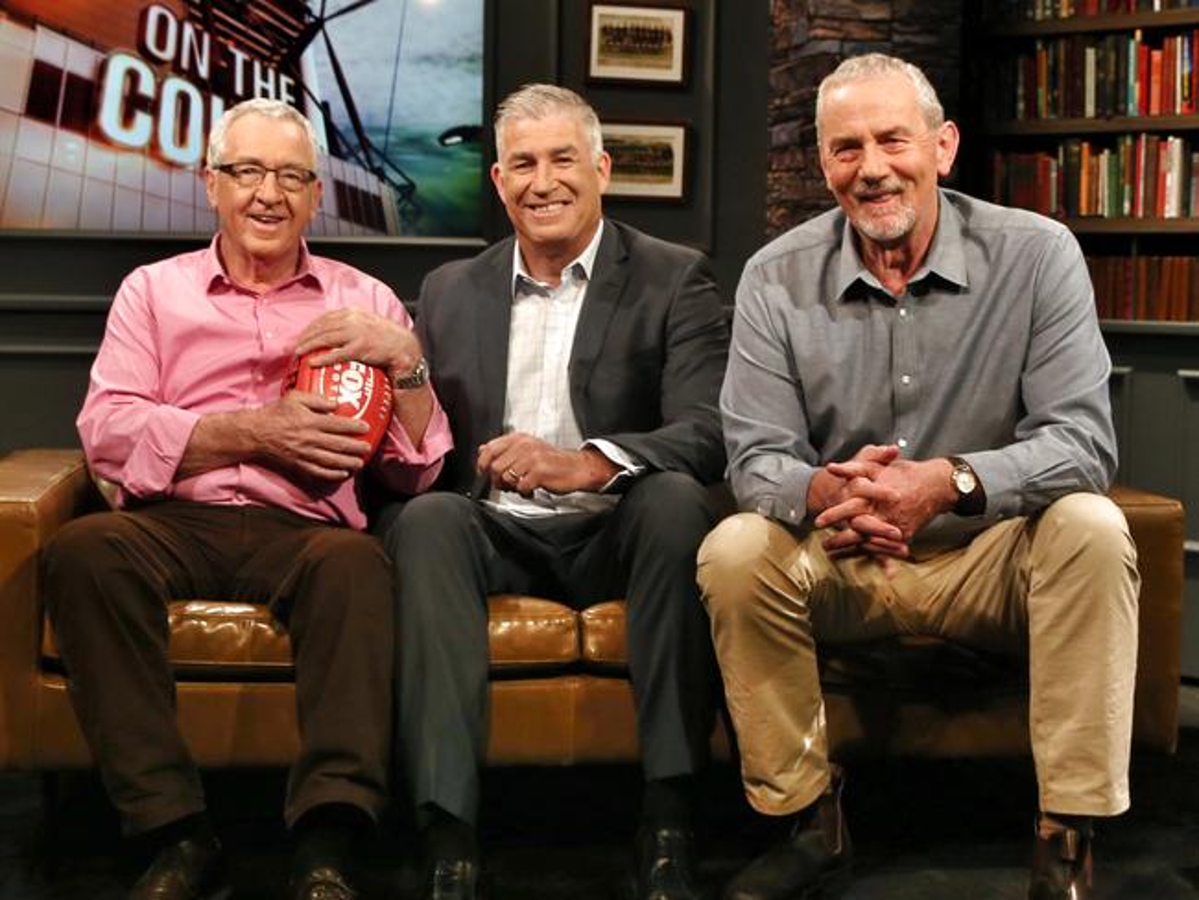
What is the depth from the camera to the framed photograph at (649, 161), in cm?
388.3
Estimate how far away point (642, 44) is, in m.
3.85
